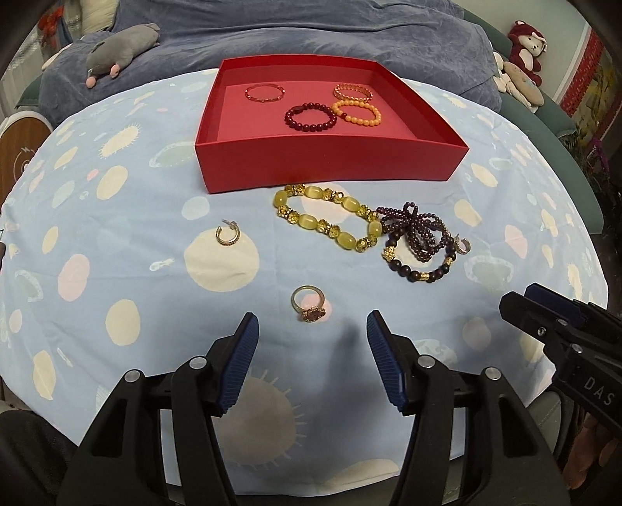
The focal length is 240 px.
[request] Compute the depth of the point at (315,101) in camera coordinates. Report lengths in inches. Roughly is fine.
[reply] approximately 11 in
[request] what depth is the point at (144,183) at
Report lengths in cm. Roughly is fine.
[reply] approximately 18 cm
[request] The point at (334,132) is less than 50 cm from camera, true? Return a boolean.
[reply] true
